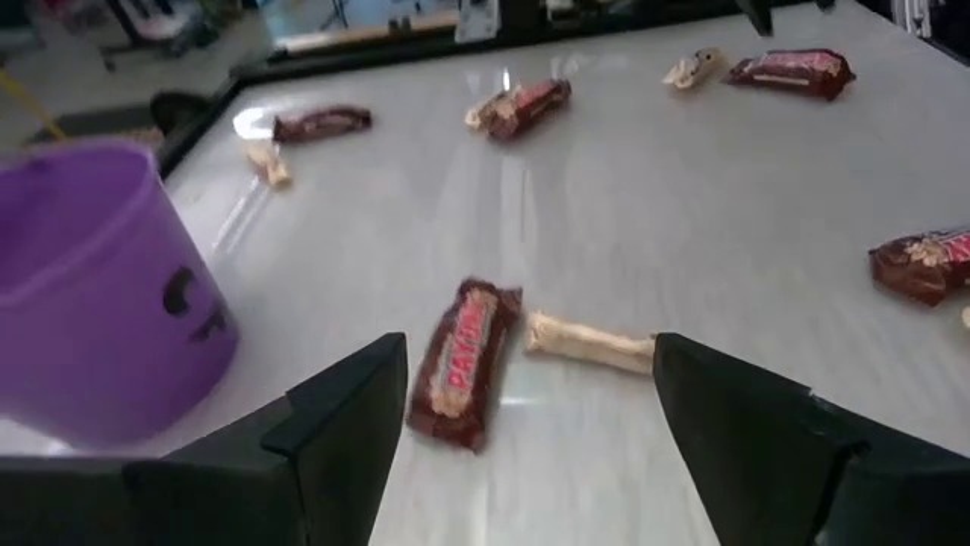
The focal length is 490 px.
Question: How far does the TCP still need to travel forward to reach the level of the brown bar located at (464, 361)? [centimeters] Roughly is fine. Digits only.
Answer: 12

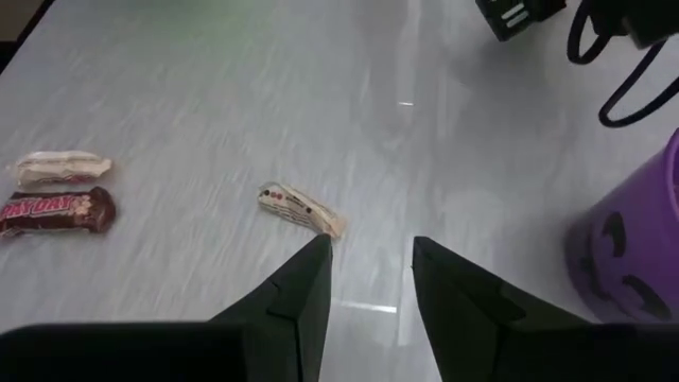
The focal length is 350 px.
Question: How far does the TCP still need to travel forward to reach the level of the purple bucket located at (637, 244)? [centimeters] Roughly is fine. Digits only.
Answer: 8

